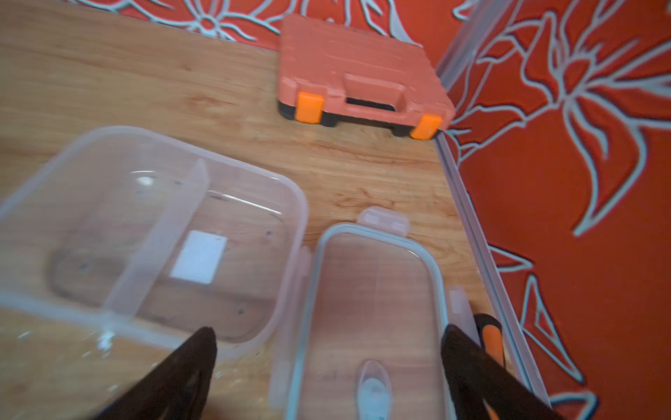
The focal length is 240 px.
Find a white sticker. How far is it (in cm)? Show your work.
Location: (201, 252)
Opposite edges: (181, 250), (218, 264)
Apparent size = sqrt((218 - 181)^2 + (264 - 250)^2) = 40 px
Physical size: about 3.7 cm
Distance from the camera = focal length * physical size / apparent size = 240 * 3.7 / 40 = 22.2 cm
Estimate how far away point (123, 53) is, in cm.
32.6
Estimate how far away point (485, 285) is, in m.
0.291
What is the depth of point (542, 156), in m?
0.309
